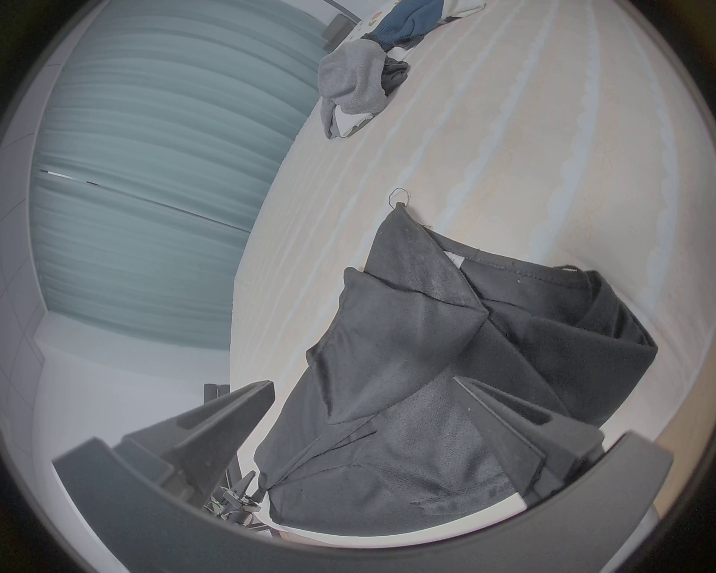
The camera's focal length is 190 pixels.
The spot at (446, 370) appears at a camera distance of 110 millimeters.
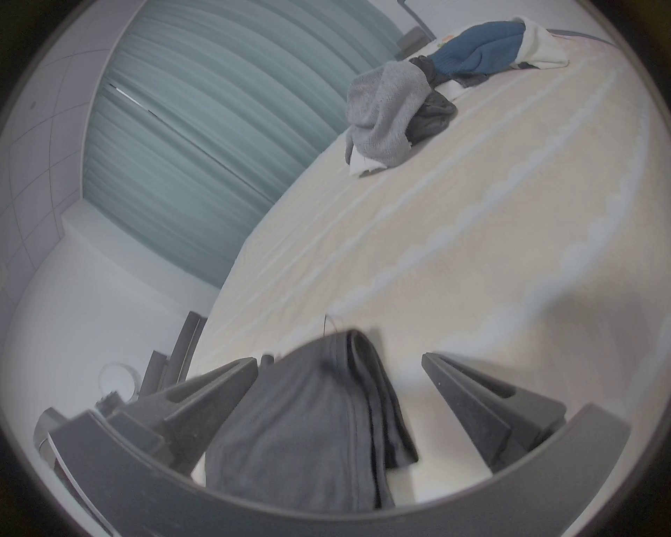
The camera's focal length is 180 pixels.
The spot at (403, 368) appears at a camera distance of 98 millimeters.
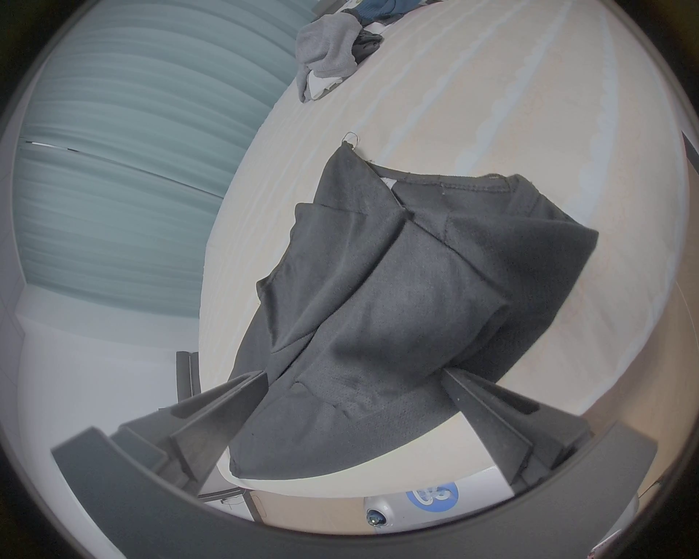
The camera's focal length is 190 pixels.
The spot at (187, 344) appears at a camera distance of 1706 millimeters.
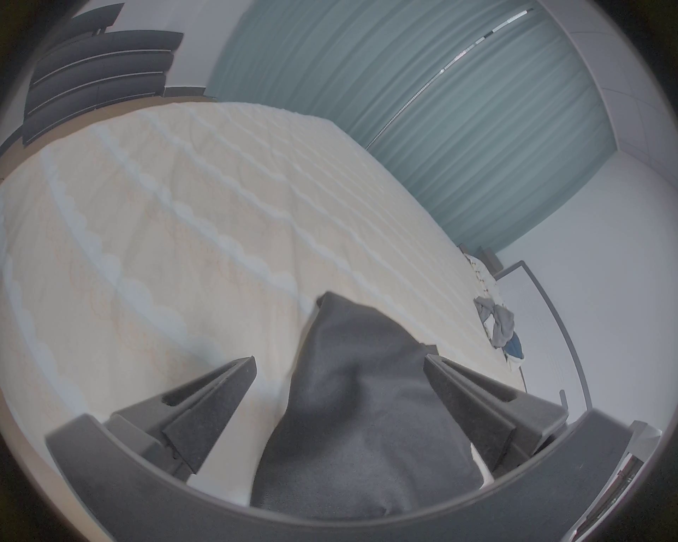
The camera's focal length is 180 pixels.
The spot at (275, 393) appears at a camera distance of 102 millimeters.
